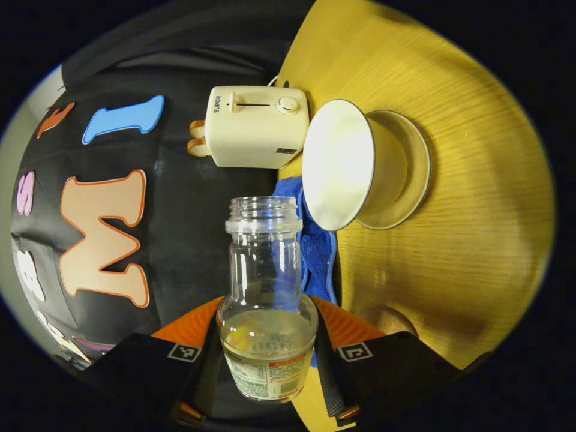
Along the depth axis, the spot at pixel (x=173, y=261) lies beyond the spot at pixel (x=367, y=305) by 8.1 inches.
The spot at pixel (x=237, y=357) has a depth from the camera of 2.7 inches.
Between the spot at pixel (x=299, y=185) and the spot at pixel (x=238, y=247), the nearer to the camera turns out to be the spot at pixel (x=238, y=247).
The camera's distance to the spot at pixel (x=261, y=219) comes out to 3.2 inches.
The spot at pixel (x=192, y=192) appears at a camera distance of 15.4 inches.
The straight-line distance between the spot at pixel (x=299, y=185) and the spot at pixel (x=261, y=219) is 6.6 inches.
